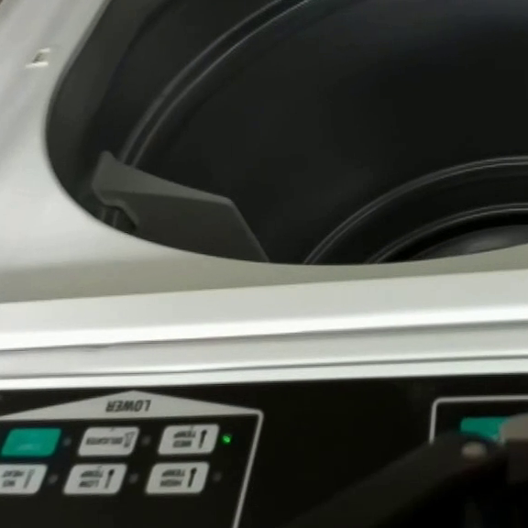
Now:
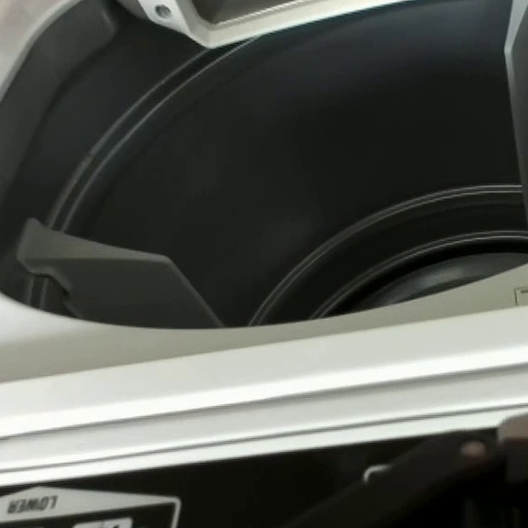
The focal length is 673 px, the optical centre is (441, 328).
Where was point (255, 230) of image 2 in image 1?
[309, 181]
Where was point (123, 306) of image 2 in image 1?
[184, 243]
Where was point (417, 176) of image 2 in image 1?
[471, 141]
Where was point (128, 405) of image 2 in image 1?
[216, 325]
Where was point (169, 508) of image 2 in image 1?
[252, 418]
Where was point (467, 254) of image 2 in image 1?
[513, 223]
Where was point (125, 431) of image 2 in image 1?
[212, 348]
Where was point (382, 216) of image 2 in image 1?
[433, 178]
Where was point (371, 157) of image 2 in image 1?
[428, 118]
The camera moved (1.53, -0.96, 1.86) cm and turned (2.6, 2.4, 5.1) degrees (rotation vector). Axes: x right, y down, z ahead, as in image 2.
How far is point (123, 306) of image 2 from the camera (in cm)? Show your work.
In image 1: (184, 243)
Lens distortion: small
Without the rotation = (184, 243) rotated by (-2.6, -2.4, -5.1) degrees = (147, 297)
Parallax in x = 147 - 123 = 24 px
Pixels from centre = 147 - 441 = -294 px
Depth = (focal length * move right - pixels from centre * move ahead) / parallax = (673 * 1.53 - (-294) * 1.86) / 24 = (1029.69 - (-546.84)) / 24 = 1576.53 / 24 = 65.7 cm
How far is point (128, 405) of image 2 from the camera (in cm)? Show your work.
In image 1: (216, 325)
Lens distortion: small
Without the rotation = (216, 325) rotated by (-2.6, -2.4, -5.1) degrees = (186, 377)
Parallax in x = 186 - 128 = 58 px
Pixels from centre = 186 - 441 = -255 px
Depth = (focal length * move right - pixels from centre * move ahead) / parallax = (673 * 1.53 - (-255) * 1.86) / 58 = (1029.69 - (-474.3)) / 58 = 1503.99 / 58 = 25.9 cm
